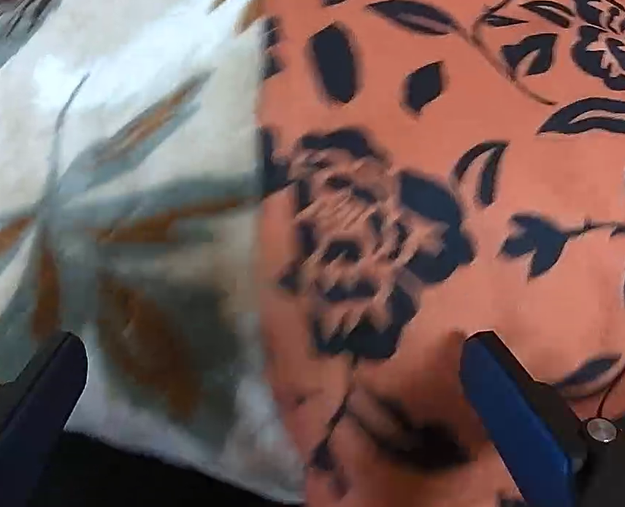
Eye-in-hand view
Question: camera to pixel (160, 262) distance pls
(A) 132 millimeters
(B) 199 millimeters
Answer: (A)

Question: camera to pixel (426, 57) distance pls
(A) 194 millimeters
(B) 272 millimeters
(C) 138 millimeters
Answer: (C)

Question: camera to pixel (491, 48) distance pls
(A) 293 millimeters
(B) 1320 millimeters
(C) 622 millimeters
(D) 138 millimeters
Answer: (D)

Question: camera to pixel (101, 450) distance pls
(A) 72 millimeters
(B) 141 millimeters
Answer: (B)

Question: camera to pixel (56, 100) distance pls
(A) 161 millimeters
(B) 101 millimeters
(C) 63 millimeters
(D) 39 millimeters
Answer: (A)

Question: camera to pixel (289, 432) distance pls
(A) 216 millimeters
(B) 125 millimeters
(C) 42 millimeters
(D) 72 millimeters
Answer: (B)

